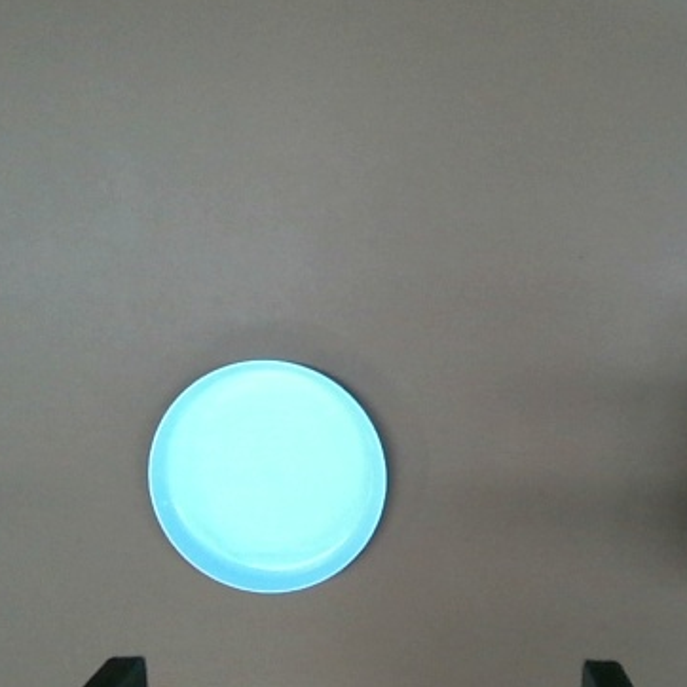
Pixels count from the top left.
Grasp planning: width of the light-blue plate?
Looks like 18.7 centimetres.
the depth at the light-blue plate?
It's about 58.9 centimetres away.
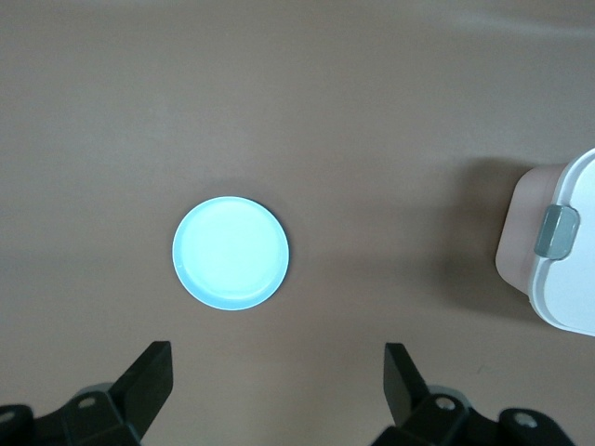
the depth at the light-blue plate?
It's about 59.0 centimetres away.
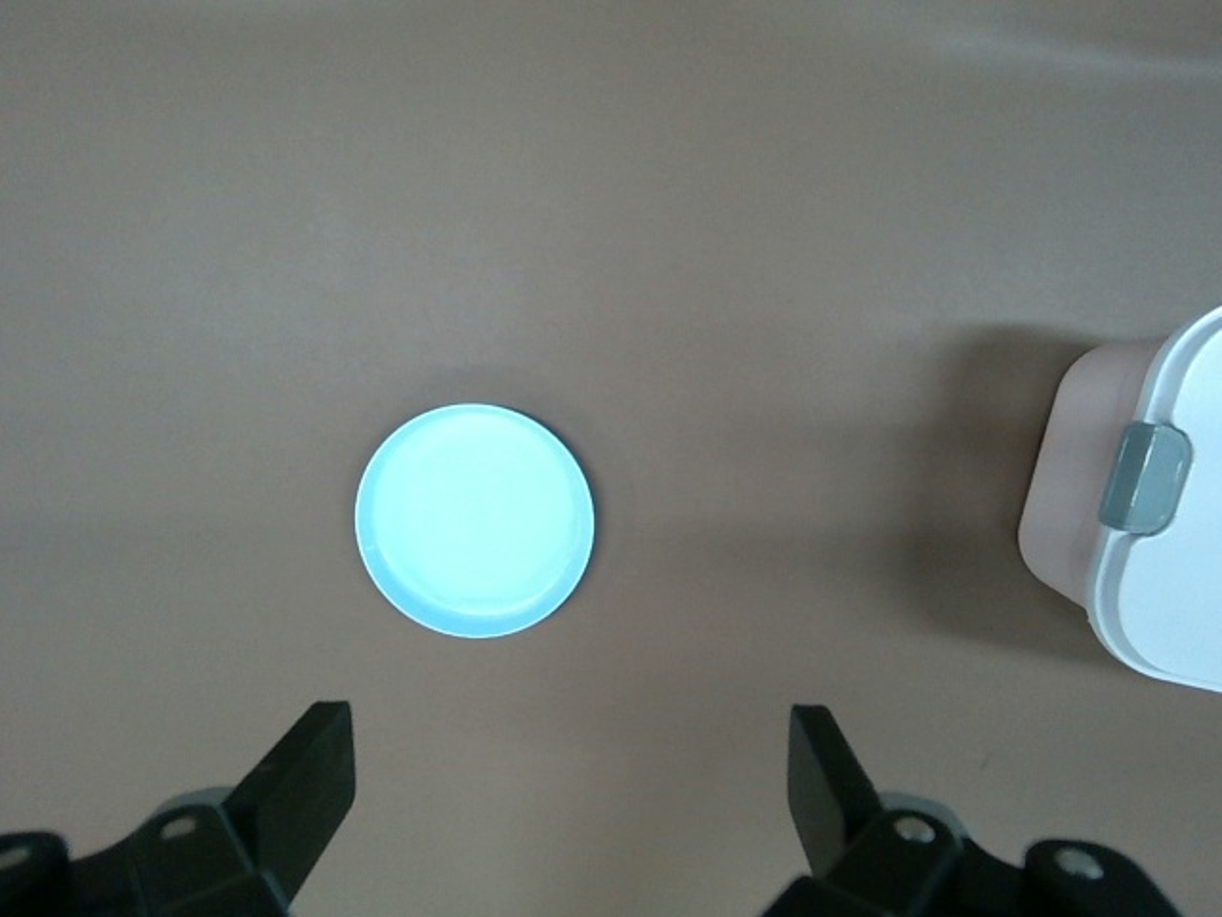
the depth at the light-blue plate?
It's about 58.8 centimetres away.
